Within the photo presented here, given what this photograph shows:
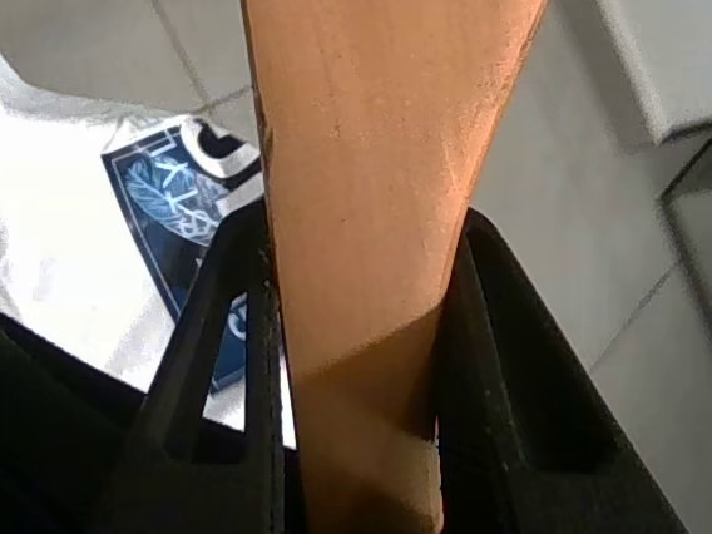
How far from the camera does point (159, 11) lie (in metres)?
0.906

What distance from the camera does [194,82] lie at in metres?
0.927

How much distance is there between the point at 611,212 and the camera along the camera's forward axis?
1.425 meters

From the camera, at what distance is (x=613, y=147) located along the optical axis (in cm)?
147.8

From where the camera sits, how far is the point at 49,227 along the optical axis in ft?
1.355

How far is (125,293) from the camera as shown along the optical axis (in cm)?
43.3

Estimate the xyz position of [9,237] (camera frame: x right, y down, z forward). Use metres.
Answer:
(-0.176, -0.015, 0.398)

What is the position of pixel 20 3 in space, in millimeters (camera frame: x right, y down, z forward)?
(-339, -268, 788)

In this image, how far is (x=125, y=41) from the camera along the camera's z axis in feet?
2.850

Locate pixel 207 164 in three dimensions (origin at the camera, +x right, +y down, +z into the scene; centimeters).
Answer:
(-8.5, -5.9, 45.6)

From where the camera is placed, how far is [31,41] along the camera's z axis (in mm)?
791

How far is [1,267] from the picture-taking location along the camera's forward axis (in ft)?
1.291
